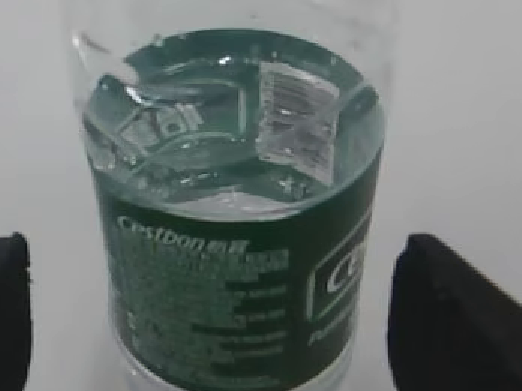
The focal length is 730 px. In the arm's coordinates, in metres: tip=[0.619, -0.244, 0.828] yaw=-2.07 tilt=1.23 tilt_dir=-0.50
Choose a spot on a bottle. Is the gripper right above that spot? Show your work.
Bottle: at (233, 226)
Going straight down, the gripper lands at: (205, 334)
Offset right in the image ≈ 0.004 m
Offset up in the image ≈ 0.005 m
Image right, in the arm's axes = (cos(yaw), sin(yaw)) = (cos(-2.07), sin(-2.07)) = (-0.479, -0.878)
Image up, in the arm's axes = (-sin(yaw), cos(yaw)) = (0.878, -0.479)
Move = offset right * image right + offset up * image up = 0.004 * (-0.479, -0.878) + 0.005 * (0.878, -0.479) = (0.002, -0.006) m
Goal = tip + move = (0.619, -0.244) + (0.002, -0.006) = (0.621, -0.250) m
Length of the move = sqrt(0.002^2 + (-0.006)^2) = 0.006 m
Lined up (within 0.02 m)? 0.006 < 0.02, so yes
